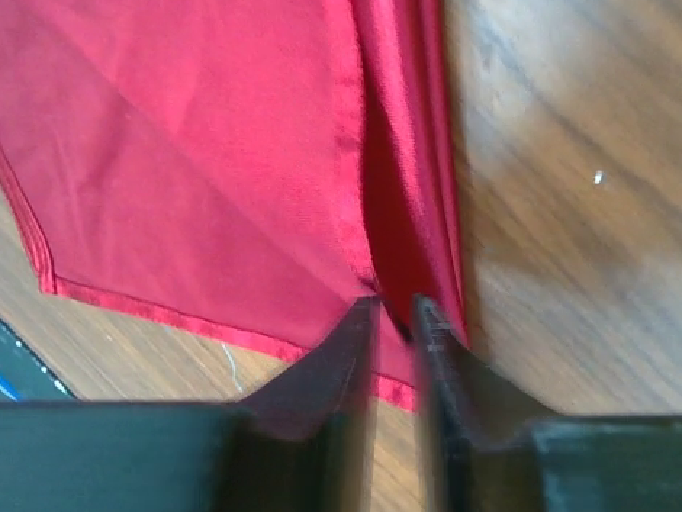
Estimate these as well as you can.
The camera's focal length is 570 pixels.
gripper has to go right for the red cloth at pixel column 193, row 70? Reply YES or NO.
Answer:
NO
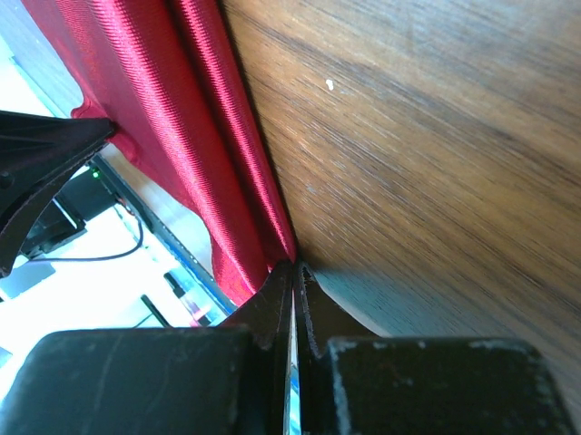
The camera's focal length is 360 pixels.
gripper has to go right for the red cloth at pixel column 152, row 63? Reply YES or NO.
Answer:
NO
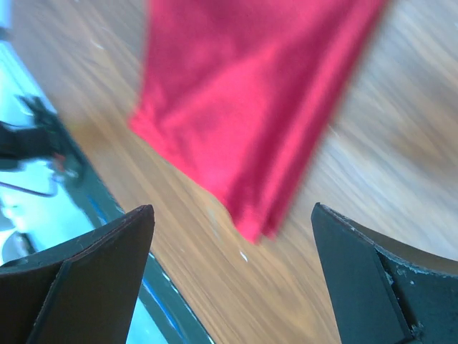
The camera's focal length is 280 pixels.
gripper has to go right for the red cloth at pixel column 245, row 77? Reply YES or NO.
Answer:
YES
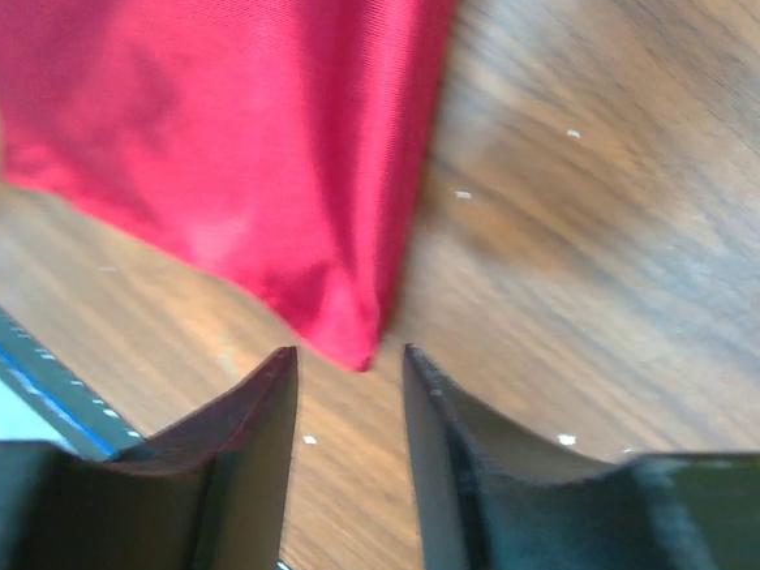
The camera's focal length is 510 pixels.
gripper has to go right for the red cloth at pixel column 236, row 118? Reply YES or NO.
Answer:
NO
